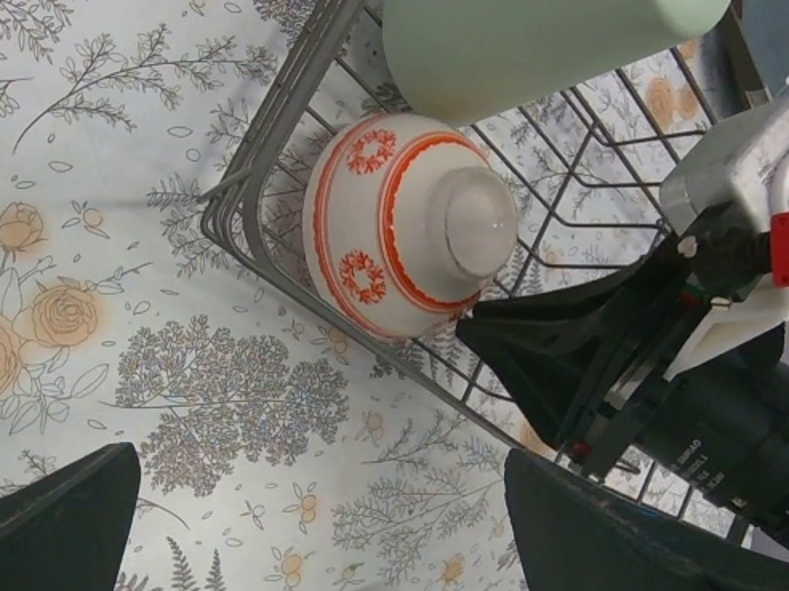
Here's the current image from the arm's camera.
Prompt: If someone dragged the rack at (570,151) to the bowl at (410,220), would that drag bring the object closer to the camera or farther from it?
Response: closer

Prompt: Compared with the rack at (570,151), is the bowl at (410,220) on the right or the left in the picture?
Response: left

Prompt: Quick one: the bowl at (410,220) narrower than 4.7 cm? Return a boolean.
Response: false

